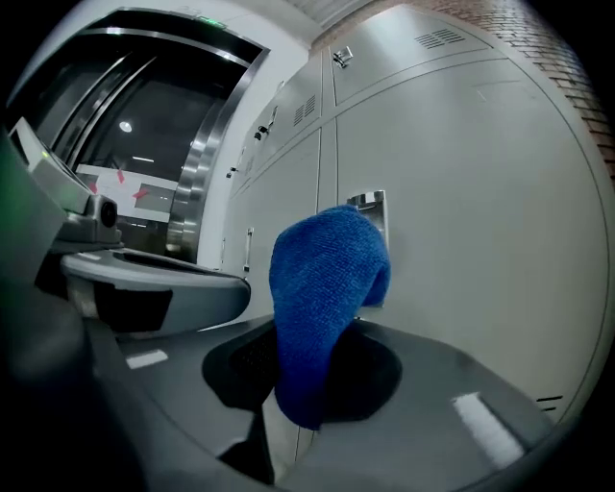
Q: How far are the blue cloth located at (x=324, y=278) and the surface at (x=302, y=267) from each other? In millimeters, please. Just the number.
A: 12
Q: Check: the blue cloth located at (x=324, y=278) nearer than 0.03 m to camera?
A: No.
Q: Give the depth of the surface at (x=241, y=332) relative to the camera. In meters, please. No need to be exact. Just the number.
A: 0.06
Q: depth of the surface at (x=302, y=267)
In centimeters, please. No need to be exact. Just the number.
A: 7
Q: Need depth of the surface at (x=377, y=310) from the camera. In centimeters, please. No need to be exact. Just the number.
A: 11
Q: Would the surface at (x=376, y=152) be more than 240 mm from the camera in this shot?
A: No.
